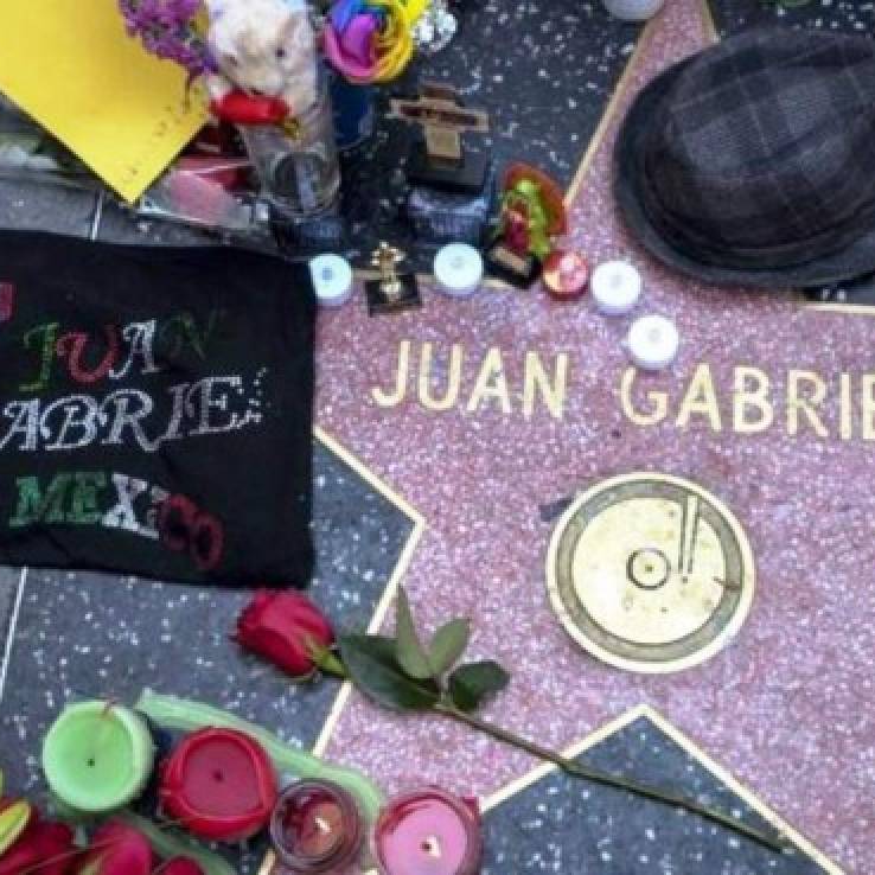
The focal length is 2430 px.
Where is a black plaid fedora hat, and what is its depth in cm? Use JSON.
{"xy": [780, 161], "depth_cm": 189.2}
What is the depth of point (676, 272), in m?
2.00
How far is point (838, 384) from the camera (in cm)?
196.2
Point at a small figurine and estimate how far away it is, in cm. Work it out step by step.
Position in the image: (525, 225)
Endpoints: (512, 285), (536, 170)
Size in the image = √((536 - 512)² + (285 - 170)²) = 117 px
Real size ≈ 9.6 cm
Distance = focal length × real size / size in the image = 2430 × 9.6 / 117 = 199.4 cm
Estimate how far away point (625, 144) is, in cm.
202.7
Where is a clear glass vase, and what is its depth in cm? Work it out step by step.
Position in the image: (298, 159)
Endpoints: (294, 215), (319, 77)
Size in the image = √((319 - 294)² + (215 - 77)²) = 140 px
Real size ≈ 11.4 cm
Distance = focal length × real size / size in the image = 2430 × 11.4 / 140 = 197.9 cm
